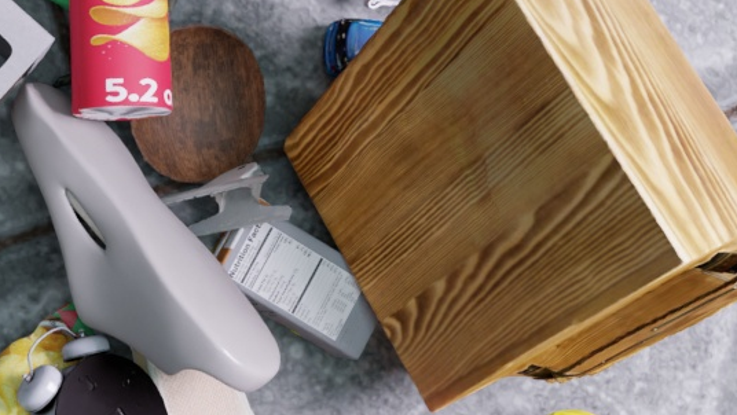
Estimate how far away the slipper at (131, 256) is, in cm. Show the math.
Opposite edges: (22, 86), (261, 387)
Real size across the line of sight ≈ 25.7 cm
Size in pixels = √((261 − 22)² + (387 − 86)²) = 384 px
Focal length ≈ 1260 px
Distance = focal length × real size ÷ size in pixels = 1260 × 25.7 ÷ 384 = 84.3 cm
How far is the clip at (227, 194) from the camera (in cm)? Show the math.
Opposite edges: (163, 202), (260, 165)
Real size across the line of sight ≈ 7.3 cm
Size in pixels = √((260 − 163)² + (202 − 165)²) = 104 px
Distance = focal length × real size ÷ size in pixels = 1260 × 7.3 ÷ 104 = 88.4 cm
